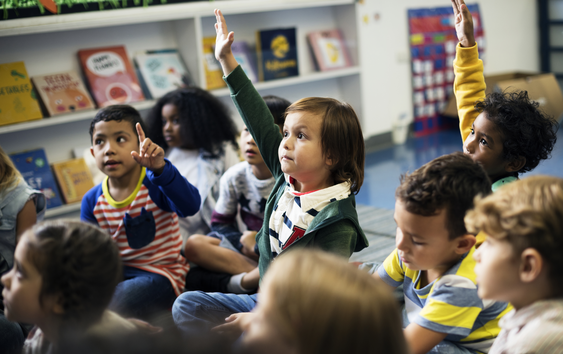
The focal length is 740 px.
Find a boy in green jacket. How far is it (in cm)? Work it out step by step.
Position in the image: (296, 189)
Endpoints: (242, 331), (314, 97)
Span in pixels = √((314 − 242)² + (331 − 97)²) = 245 px
True span ≈ 56.9 cm
Distance = focal length × true span / span in pixels = 740 × 56.9 / 245 = 171.9 cm
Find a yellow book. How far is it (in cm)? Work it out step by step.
Position in the image: (212, 65)
Endpoints: (206, 37), (216, 88)
Span in pixels = √((216 − 206)² + (88 − 37)²) = 52 px
True span ≈ 21.2 cm
Distance = focal length × true span / span in pixels = 740 × 21.2 / 52 = 301.7 cm
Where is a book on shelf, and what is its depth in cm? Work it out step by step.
Position in the image: (110, 76)
Endpoints: (88, 49), (132, 102)
Span in pixels = √((132 − 88)² + (102 − 49)²) = 69 px
True span ≈ 25.6 cm
Distance = focal length × true span / span in pixels = 740 × 25.6 / 69 = 274.6 cm
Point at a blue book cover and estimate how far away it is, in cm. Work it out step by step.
Position in the image: (38, 175)
Endpoints: (22, 152), (59, 205)
Span in pixels = √((59 − 22)² + (205 − 152)²) = 65 px
True span ≈ 22.9 cm
Distance = focal length × true span / span in pixels = 740 × 22.9 / 65 = 260.7 cm
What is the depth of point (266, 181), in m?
2.01
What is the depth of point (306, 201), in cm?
169.2
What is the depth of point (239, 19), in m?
3.15
